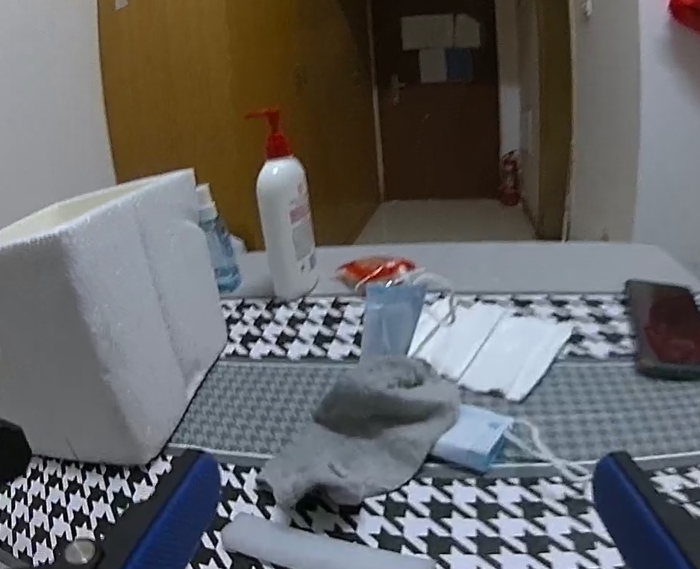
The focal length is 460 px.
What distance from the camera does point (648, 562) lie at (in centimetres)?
6.4

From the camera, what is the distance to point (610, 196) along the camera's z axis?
1.391 meters

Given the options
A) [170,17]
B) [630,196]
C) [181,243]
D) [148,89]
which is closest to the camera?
[181,243]

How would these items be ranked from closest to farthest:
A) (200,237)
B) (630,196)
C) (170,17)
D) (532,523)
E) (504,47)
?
1. (532,523)
2. (200,237)
3. (630,196)
4. (170,17)
5. (504,47)

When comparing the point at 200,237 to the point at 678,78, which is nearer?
the point at 200,237

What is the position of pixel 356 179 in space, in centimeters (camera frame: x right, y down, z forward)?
(3.5, -72.5, 311.5)

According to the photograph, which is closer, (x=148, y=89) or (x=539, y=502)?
(x=539, y=502)

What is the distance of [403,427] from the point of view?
0.846 feet

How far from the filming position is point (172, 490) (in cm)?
9.0

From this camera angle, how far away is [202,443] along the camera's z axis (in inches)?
11.31

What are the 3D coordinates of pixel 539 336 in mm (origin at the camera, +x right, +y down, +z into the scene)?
(154, 41, 348)

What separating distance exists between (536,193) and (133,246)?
2.920 meters

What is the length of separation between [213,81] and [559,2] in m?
2.015

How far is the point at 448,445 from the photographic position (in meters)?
0.241

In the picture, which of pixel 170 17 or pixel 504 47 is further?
pixel 504 47

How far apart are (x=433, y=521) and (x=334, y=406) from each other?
0.300 feet

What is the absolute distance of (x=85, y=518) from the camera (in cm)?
22.5

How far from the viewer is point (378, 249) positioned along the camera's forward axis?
600mm

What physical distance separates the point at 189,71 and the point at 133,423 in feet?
4.872

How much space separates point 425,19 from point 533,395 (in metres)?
3.836

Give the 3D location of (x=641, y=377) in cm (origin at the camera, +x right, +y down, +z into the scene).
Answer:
(21.4, 6.6, 28.3)

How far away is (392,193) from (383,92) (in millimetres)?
905

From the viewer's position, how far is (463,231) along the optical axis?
3069 mm
